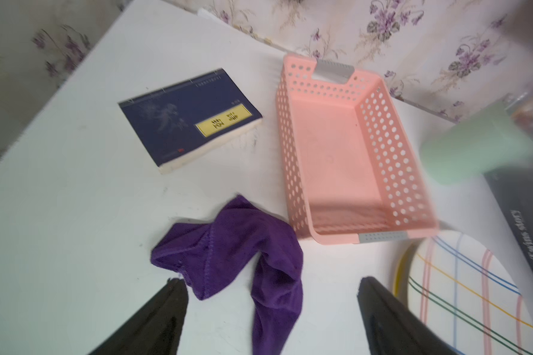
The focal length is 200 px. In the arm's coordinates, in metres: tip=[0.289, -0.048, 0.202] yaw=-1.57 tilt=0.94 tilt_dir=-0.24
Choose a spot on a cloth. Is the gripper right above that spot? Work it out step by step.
Cloth: pixel (239, 254)
Where the gripper would land: (230, 277)
Error right in the image: about 0.009 m
Error up in the image: about 0.025 m
Image right, in the arm's axes = (cos(yaw), sin(yaw)) = (cos(-1.57), sin(-1.57)) = (0.001, -1.000)
Image up, in the arm's axes = (-sin(yaw), cos(yaw)) = (1.000, 0.001)
Move = error right * image right + error up * image up = 0.009 * (0.001, -1.000) + 0.025 * (1.000, 0.001) = (0.025, -0.009) m
New position = tip + move = (0.289, -0.048) + (0.025, -0.009) = (0.314, -0.057) m
Distance to move = sqrt(0.025^2 + (-0.009)^2) = 0.027 m
Lined up (within 0.02 m)? 0.027 >= 0.02, so no
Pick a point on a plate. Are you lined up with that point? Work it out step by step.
Plate: pixel (457, 290)
Where the gripper would land: (230, 277)
Error right in the image: about 0.354 m
Error up in the image: about -0.020 m
Image right, in the arm's axes = (cos(yaw), sin(yaw)) = (cos(-1.57), sin(-1.57)) = (0.001, -1.000)
Image up, in the arm's axes = (-sin(yaw), cos(yaw)) = (1.000, 0.001)
Move = error right * image right + error up * image up = 0.354 * (0.001, -1.000) + (-0.020) * (1.000, 0.001) = (-0.020, -0.354) m
New position = tip + move = (0.289, -0.048) + (-0.020, -0.354) = (0.269, -0.402) m
Distance to move = sqrt((-0.020)^2 + (-0.354)^2) = 0.355 m
Lined up (within 0.02 m)? 0.355 >= 0.02, so no
